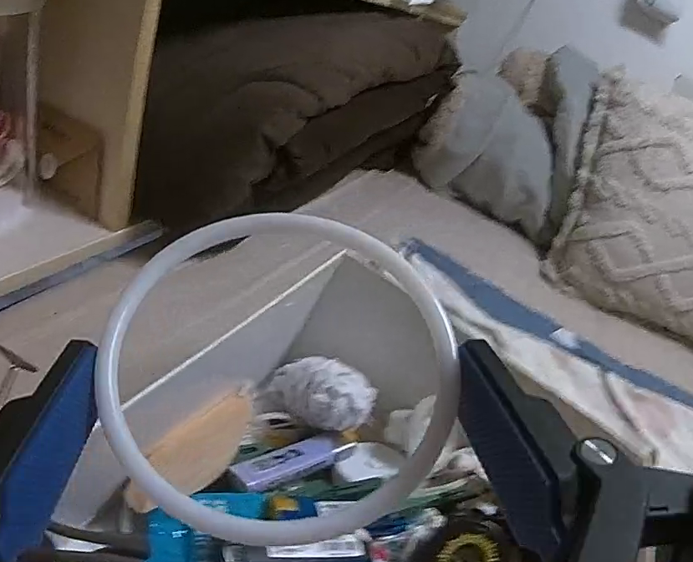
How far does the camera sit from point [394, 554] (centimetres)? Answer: About 25.1 centimetres
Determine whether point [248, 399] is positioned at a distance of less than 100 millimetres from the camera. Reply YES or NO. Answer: NO
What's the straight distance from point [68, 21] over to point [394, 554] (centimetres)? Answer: About 46.1 centimetres
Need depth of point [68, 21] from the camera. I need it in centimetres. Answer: About 34.9 centimetres
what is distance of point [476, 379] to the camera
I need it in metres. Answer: About 0.107 metres
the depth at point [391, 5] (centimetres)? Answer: About 71.9 centimetres
